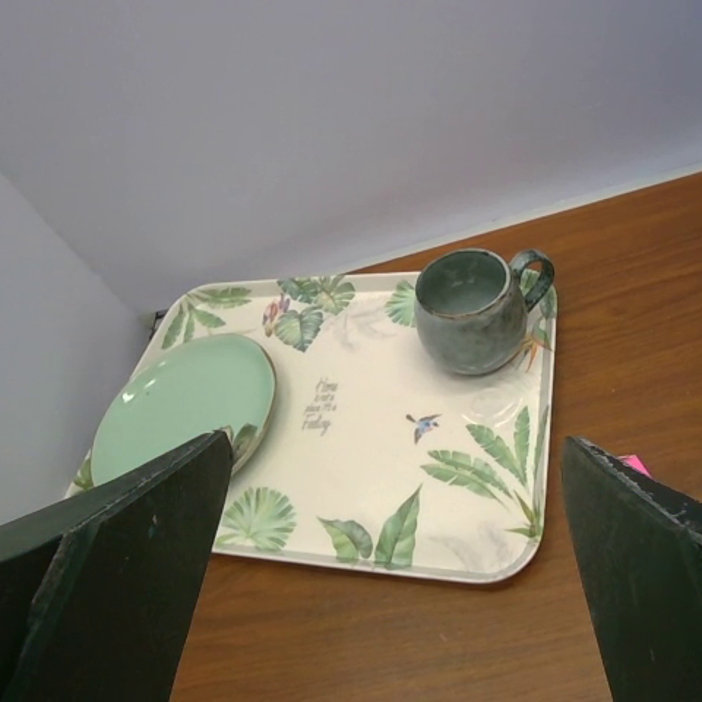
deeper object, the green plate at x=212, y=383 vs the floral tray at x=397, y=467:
the green plate
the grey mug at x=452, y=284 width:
3.9 inches
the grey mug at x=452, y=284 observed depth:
19.6 inches
